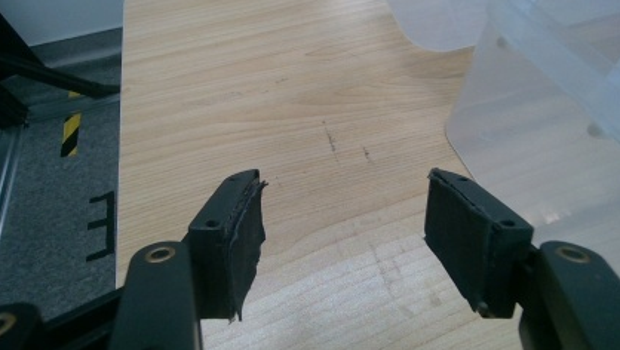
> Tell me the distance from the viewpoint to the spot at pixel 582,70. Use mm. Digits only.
120
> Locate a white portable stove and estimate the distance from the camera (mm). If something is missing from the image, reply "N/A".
N/A
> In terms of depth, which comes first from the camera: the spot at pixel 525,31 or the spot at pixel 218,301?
spot at pixel 218,301
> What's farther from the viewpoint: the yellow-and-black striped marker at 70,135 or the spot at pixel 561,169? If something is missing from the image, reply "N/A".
yellow-and-black striped marker at 70,135
